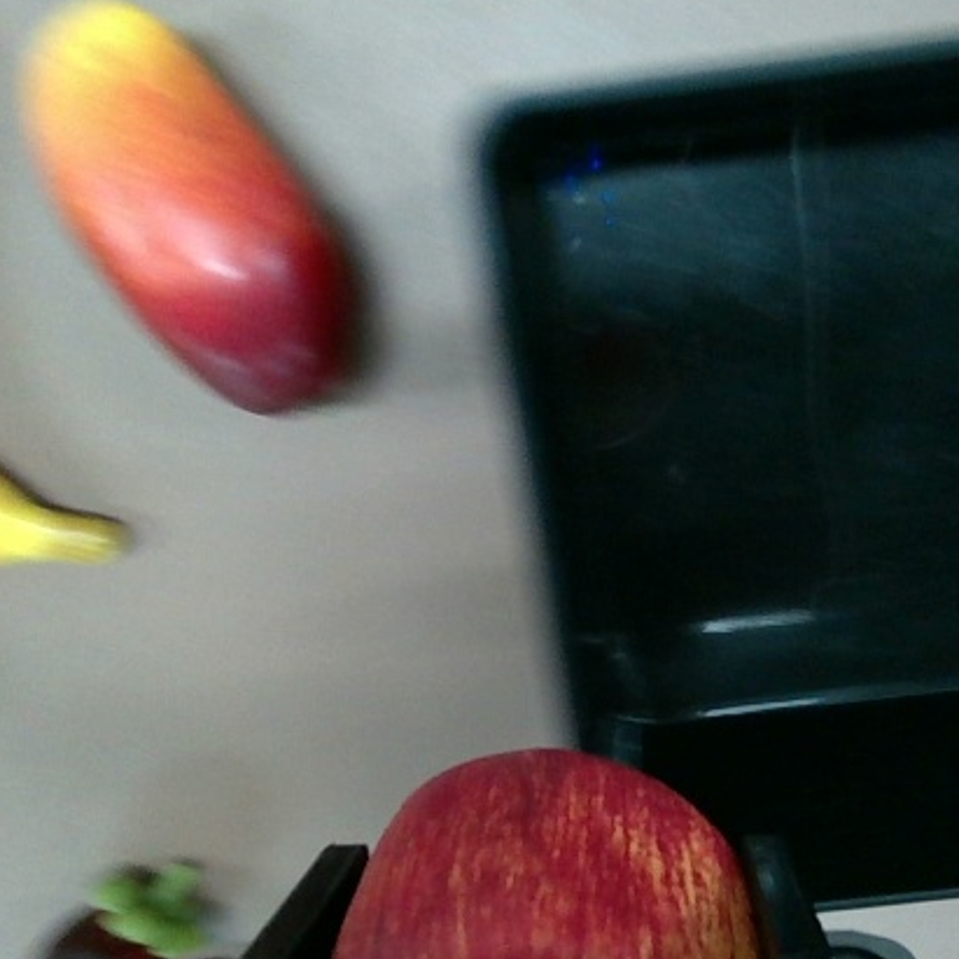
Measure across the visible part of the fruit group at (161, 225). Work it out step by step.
Actual size ≈ 6.0 cm
Edge pixels: (103, 272), (267, 141)
Apparent size = √((267 − 103)² + (272 − 141)²) = 210 px
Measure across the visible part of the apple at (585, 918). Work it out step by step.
Actual size ≈ 5.5 cm
Edge pixels: (346, 918), (752, 918)
Apparent size = 752 − 346 = 406 px
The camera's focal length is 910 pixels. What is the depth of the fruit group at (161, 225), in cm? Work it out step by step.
Distance from the camera = focal length × actual size / apparent size = 910 × 6.0 / 210 = 26.0 cm
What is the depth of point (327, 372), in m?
0.279
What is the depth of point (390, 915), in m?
0.116
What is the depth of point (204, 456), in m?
0.329
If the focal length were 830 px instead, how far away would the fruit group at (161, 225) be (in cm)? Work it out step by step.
Distance from the camera = focal length × actual size / apparent size = 830 × 6.0 / 210 = 23.7 cm
